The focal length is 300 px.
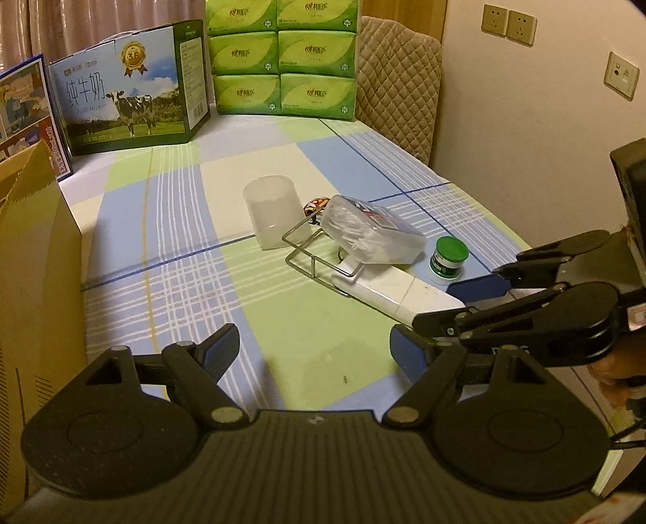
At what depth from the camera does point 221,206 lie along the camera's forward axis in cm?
32.0

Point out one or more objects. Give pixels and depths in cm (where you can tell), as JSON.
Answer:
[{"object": "frosted cup", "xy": [274, 210], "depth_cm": 29.5}, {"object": "wire rack", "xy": [308, 256]}]

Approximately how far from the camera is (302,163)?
39.3 centimetres

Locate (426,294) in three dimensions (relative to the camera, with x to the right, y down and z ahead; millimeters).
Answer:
(86, 31, 223)

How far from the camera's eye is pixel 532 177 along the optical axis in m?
0.64

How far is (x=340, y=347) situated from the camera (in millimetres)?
208

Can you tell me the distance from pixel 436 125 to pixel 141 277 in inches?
38.03

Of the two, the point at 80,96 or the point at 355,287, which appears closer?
the point at 355,287

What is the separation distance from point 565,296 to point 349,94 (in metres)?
0.47

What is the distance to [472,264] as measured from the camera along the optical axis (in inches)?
10.63

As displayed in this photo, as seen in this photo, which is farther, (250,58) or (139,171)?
(250,58)

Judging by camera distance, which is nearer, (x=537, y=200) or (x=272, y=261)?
(x=272, y=261)

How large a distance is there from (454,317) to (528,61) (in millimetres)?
778

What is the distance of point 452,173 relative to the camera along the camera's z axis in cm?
89.9

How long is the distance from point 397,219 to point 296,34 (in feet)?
1.25

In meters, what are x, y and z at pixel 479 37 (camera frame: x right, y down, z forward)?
(0.466, -0.618, 0.591)

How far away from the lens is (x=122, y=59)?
31.2cm

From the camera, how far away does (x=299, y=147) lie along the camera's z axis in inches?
16.69
